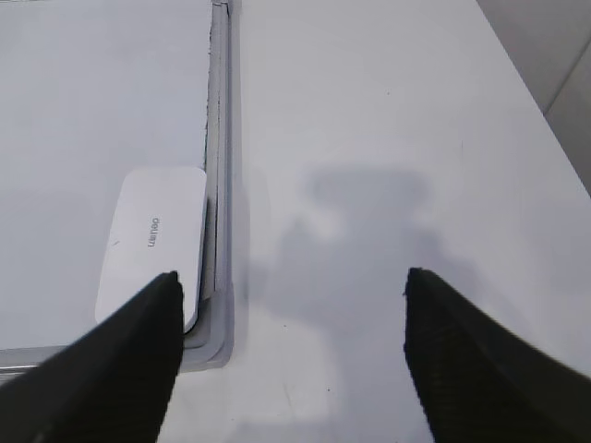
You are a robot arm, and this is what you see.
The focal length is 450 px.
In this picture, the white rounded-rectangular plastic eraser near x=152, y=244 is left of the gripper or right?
left
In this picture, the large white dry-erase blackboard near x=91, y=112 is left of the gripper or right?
left
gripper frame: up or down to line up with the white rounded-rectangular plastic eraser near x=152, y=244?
down
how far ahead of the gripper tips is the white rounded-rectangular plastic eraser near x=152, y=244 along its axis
6.1 in
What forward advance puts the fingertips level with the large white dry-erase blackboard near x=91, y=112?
12.7 in
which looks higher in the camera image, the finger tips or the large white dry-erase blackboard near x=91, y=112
the large white dry-erase blackboard near x=91, y=112
